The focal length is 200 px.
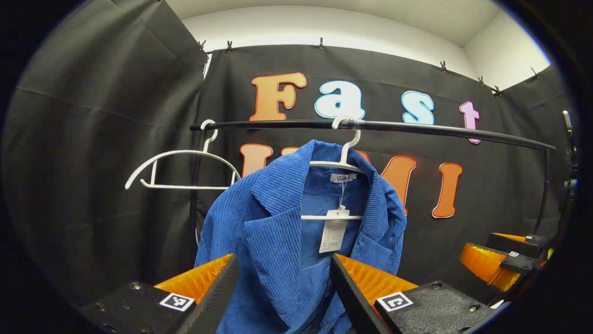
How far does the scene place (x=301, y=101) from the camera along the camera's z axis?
0.833 meters

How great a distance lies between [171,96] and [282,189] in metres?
0.817

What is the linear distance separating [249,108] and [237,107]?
0.067 m

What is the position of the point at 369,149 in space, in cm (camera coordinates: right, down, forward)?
(31.2, -8.3, 77.9)

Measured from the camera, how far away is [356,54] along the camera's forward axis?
33.14 inches

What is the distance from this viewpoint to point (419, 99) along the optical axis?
76.5 cm

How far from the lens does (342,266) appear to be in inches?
4.91

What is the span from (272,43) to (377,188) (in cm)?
114.3

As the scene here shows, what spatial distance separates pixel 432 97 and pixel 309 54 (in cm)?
70.6

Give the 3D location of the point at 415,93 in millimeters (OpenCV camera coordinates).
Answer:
(608, -411, 771)

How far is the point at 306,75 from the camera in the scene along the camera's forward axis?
851mm

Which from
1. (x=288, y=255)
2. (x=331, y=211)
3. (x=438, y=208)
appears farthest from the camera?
(x=438, y=208)

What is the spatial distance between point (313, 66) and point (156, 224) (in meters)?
1.128

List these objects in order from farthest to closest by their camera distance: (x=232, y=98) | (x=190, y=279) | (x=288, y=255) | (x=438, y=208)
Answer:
(x=232, y=98)
(x=438, y=208)
(x=288, y=255)
(x=190, y=279)

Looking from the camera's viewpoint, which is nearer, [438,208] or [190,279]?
[190,279]

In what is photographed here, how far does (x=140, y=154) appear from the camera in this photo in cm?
54.8

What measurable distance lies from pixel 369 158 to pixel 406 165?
0.183 metres

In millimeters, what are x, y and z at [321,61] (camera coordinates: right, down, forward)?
(138, -619, 855)

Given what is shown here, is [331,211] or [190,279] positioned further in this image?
[331,211]

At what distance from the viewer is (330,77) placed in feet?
2.748

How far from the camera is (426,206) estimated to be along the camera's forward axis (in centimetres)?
73.0

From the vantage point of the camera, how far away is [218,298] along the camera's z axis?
0.084 metres
